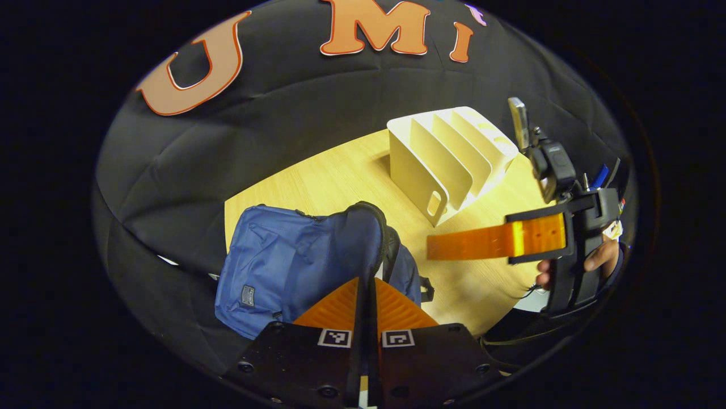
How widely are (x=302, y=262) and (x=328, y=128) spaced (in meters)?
0.467

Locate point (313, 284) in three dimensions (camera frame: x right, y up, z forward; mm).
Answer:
(-81, -148, 277)

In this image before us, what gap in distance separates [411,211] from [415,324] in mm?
389

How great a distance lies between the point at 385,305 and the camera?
0.322 feet

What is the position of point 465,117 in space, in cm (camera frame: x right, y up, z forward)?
(31.1, 31.0, 40.7)

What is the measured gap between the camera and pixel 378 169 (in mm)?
548

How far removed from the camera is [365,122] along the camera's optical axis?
575 millimetres

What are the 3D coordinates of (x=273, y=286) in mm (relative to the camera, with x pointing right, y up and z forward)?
(-157, -157, 268)

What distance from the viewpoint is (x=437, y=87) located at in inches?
18.93

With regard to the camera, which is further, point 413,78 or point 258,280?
point 413,78

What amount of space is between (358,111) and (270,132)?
290 mm

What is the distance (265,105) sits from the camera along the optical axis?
1.134ft

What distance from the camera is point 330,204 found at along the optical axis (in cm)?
48.9

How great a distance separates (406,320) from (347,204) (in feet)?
1.365

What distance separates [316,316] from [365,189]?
0.445m

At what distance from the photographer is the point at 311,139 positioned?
541 mm

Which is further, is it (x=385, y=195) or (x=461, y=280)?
(x=385, y=195)

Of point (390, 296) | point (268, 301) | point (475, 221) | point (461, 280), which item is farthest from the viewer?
point (475, 221)

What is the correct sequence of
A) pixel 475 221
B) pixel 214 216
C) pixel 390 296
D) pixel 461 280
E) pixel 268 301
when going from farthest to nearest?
1. pixel 214 216
2. pixel 475 221
3. pixel 461 280
4. pixel 268 301
5. pixel 390 296

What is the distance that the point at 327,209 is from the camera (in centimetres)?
48.1

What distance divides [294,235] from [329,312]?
26.9 cm

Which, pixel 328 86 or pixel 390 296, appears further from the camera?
pixel 328 86

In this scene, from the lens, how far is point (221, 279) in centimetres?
25.9
